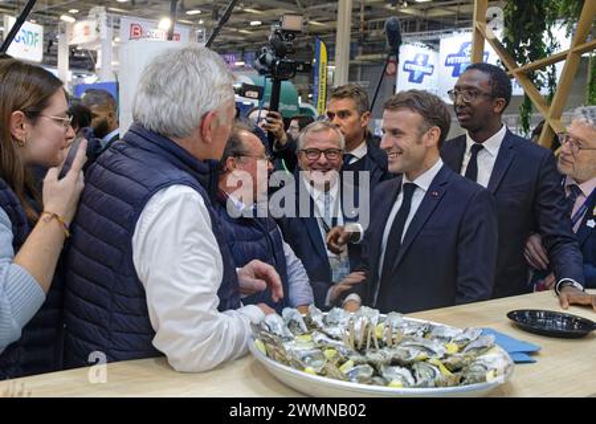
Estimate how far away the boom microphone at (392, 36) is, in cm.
427.3
